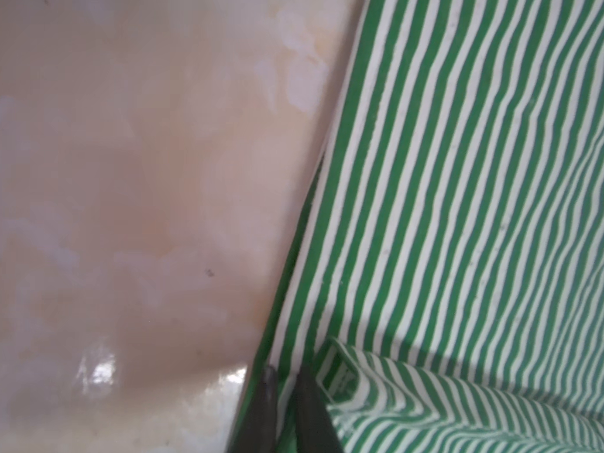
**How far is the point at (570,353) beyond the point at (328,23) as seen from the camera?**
6.1 centimeters

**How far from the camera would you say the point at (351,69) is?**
9.6 centimeters

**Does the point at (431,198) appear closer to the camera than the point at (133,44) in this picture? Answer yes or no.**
No

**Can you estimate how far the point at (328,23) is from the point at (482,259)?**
10.5 centimeters

